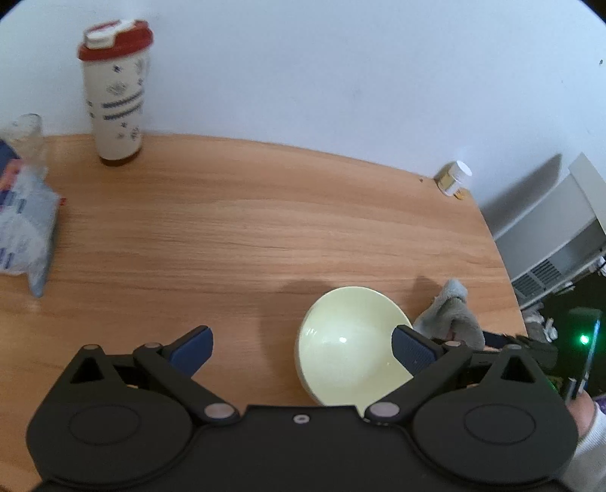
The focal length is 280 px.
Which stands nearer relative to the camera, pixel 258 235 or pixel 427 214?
pixel 258 235

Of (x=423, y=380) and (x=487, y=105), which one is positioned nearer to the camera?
(x=423, y=380)

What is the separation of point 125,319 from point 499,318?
52.2 cm

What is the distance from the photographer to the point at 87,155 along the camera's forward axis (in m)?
0.29

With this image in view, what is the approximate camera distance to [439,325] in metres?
0.30

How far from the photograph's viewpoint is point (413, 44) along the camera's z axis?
10.26 inches

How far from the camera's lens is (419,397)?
0.197ft

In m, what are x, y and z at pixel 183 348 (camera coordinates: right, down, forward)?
(-0.044, 0.036, 0.097)

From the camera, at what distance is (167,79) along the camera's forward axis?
271 millimetres

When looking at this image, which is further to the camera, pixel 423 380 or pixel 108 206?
pixel 108 206

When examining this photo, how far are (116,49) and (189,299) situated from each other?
256 millimetres

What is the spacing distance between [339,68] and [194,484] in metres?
0.38

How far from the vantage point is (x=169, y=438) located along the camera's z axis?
4.5 cm

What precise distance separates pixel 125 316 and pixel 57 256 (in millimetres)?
112

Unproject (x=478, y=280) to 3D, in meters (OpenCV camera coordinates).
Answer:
(0.301, 0.044, 0.408)

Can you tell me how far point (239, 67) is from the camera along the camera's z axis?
11.01 inches

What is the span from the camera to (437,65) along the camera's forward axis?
285mm

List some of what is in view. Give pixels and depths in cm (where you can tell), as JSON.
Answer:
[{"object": "red lid", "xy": [132, 41], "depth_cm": 17.4}, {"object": "wooden table", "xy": [246, 235], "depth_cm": 31.4}, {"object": "plastic packet", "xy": [23, 227]}, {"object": "pale yellow bowl", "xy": [352, 344], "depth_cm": 27.2}]
